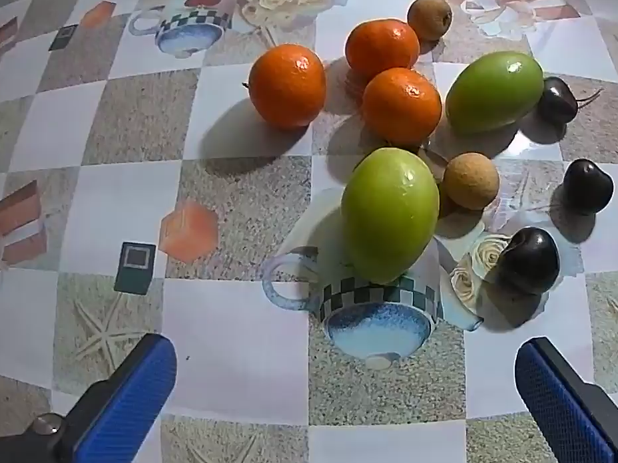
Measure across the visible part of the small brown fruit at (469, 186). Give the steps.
Actual size ≈ 2.6 cm
Edges: (469, 153), (469, 211)
Size in pixels = 211 - 153 = 58 px
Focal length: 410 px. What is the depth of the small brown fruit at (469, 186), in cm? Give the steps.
Depth = focal length · actual size / size in pixels = 410 · 2.6 / 58 = 18.4 cm
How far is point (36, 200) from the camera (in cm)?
19.2
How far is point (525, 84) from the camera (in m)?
0.177
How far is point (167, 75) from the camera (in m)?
0.219
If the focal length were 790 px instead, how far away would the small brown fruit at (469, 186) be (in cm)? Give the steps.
Depth = focal length · actual size / size in pixels = 790 · 2.6 / 58 = 35.4 cm
